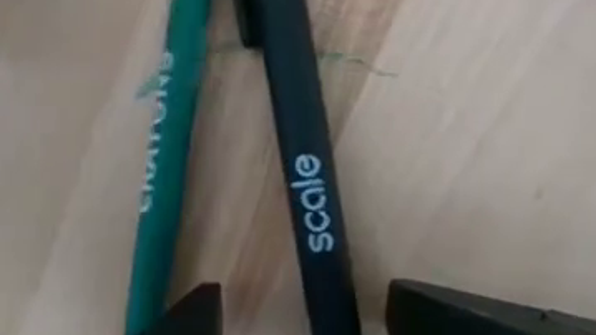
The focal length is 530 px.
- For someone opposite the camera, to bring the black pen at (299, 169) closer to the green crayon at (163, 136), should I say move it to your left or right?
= right
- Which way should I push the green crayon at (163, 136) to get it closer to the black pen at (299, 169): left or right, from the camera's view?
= right
